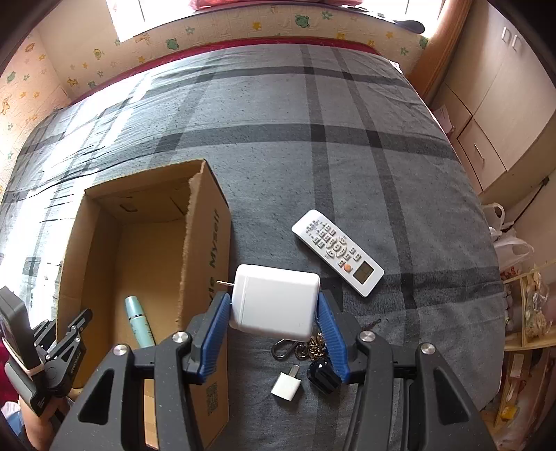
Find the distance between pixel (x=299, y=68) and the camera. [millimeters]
469 mm from the camera.

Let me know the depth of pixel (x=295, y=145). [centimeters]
The camera is 35.5 cm from pixel (x=295, y=145).

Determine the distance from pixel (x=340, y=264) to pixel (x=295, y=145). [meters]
About 0.226 m.

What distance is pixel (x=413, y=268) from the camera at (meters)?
Maybe 0.261 m.

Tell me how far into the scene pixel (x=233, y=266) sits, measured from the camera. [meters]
About 0.279 m from the camera.

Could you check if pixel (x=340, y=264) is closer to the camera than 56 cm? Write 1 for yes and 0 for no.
1

